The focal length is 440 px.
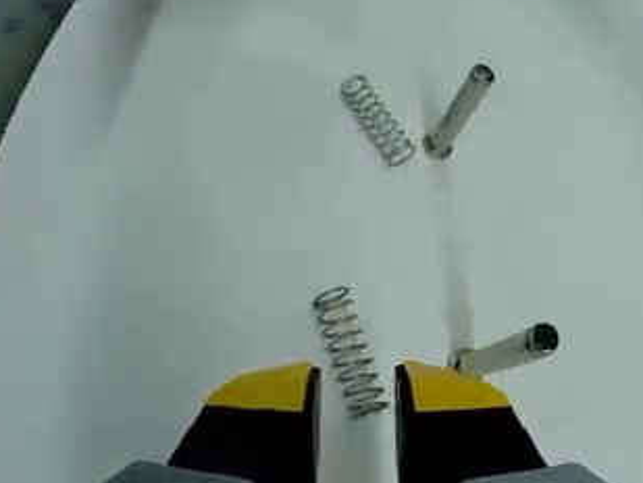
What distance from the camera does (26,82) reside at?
0.709ft

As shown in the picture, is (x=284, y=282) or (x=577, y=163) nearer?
(x=284, y=282)

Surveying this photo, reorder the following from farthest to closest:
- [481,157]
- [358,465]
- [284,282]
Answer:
[481,157], [284,282], [358,465]

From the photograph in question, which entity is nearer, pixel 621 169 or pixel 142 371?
pixel 142 371

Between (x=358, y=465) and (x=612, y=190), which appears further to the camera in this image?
(x=612, y=190)

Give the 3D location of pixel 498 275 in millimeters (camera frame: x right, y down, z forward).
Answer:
(83, 18, 196)

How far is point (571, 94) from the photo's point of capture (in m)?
0.271

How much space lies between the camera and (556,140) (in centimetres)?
24.5

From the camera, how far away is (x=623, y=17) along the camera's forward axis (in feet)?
1.198

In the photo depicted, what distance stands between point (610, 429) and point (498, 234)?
0.119 metres

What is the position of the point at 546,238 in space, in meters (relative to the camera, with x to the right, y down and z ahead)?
(0.117, 0.001, 0.211)

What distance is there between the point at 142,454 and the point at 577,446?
18.3 centimetres

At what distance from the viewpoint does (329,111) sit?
0.723 feet

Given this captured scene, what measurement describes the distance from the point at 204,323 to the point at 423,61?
7.88 inches

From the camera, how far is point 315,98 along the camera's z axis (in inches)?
8.76

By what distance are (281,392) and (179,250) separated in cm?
9.8

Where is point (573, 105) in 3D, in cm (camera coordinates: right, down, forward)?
(18.0, -9.2, 26.6)

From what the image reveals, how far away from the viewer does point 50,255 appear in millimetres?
162

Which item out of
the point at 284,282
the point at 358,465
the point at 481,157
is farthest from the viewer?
the point at 481,157

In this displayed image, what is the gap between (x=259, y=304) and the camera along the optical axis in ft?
0.564

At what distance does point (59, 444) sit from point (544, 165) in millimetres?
278

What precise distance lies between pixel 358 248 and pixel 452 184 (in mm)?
64

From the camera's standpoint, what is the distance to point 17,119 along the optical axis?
0.606ft
